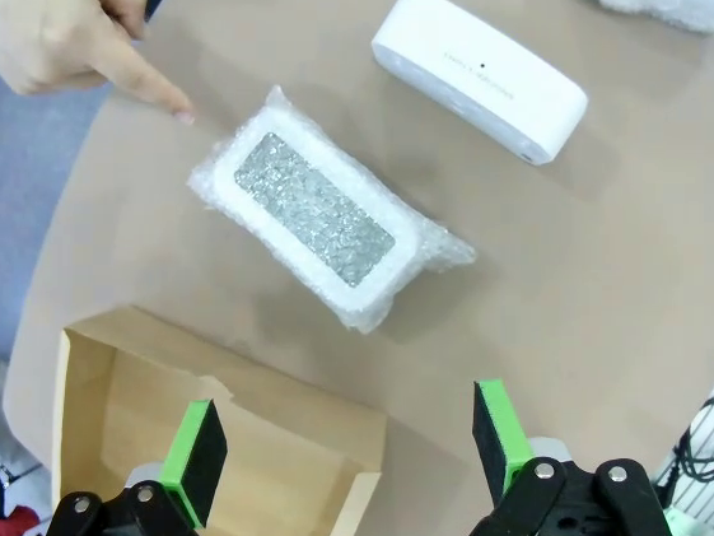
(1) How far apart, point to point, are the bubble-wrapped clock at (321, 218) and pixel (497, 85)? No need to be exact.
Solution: The distance is about 13 cm.
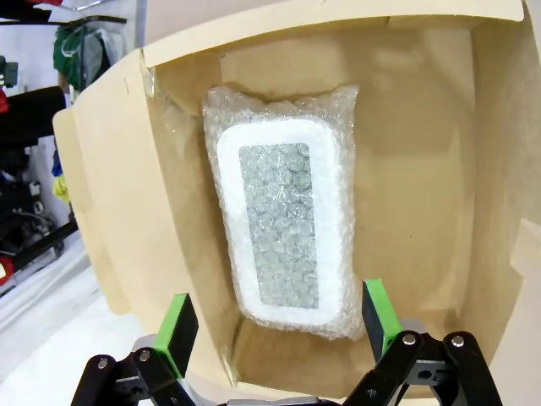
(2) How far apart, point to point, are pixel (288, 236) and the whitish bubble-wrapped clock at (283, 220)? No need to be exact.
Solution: The distance is about 1 cm.
